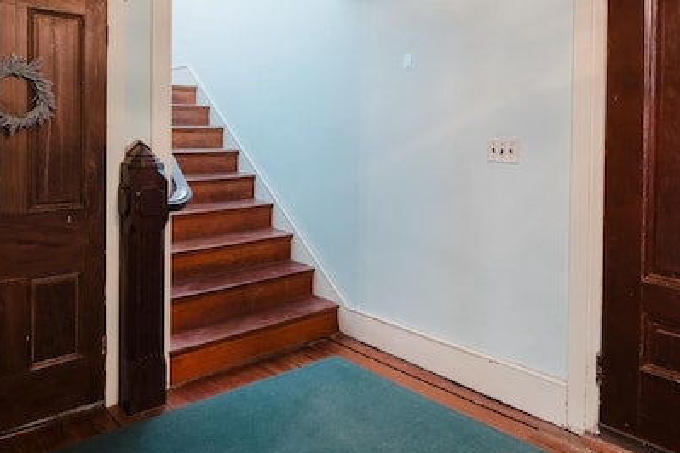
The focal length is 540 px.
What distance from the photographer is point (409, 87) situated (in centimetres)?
301

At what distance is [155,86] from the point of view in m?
2.56

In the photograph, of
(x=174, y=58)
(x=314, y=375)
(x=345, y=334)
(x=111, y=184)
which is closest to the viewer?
(x=111, y=184)

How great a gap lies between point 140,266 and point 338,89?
5.62ft

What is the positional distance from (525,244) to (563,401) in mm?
701

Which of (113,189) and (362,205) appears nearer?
(113,189)

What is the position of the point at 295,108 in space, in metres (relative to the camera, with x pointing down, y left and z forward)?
(-0.86, 0.32, 3.79)

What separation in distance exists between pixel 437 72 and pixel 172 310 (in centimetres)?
196

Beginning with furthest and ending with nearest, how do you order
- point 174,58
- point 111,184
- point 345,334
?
point 174,58 > point 345,334 > point 111,184

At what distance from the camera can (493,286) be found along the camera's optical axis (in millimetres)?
2741

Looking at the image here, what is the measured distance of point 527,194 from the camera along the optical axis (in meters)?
2.55

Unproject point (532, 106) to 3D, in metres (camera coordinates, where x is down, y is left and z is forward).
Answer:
(-0.56, -0.89, 2.47)

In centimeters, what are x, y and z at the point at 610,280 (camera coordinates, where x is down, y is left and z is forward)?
(22, -113, 232)

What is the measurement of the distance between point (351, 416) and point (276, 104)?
90.9 inches

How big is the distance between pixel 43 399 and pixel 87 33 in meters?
1.63

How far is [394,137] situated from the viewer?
315 centimetres

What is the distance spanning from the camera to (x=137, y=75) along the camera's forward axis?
2501 millimetres

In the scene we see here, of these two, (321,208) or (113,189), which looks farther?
(321,208)

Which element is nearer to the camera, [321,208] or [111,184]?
[111,184]

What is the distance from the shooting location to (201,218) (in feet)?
11.8

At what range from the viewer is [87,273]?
8.09ft

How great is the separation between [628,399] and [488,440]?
594 millimetres

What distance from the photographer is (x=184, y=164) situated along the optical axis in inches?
159
